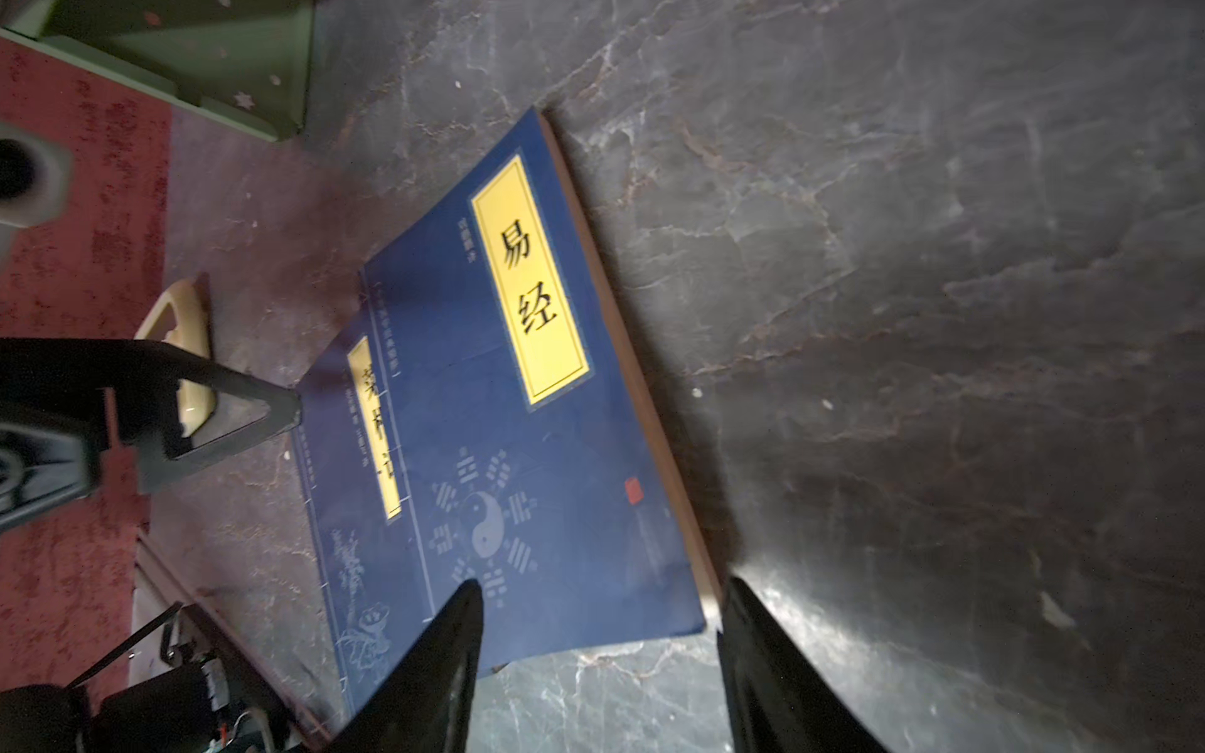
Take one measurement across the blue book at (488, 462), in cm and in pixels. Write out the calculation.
True size ≈ 18.4 cm
Opposite edges: (430, 211), (534, 655)
Apparent size = √((534 - 430)² + (655 - 211)²) = 456 px
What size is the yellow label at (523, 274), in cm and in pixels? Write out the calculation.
True size ≈ 9.1 cm
Opposite edges: (493, 177), (560, 388)
Apparent size = √((560 - 493)² + (388 - 177)²) = 221 px
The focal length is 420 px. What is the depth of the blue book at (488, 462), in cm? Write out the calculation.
Distance = focal length · true size / apparent size = 420 · 18.4 / 456 = 16.9 cm
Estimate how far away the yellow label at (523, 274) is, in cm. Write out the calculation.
Distance = focal length · true size / apparent size = 420 · 9.1 / 221 = 17.3 cm
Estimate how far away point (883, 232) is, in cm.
11.5
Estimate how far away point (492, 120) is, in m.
0.199
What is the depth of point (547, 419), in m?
0.158
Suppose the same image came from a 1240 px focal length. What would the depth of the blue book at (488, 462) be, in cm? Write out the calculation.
Distance = focal length · true size / apparent size = 1240 · 18.4 / 456 = 50.0 cm
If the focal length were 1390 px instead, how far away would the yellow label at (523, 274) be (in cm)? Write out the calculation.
Distance = focal length · true size / apparent size = 1390 · 9.1 / 221 = 57.2 cm
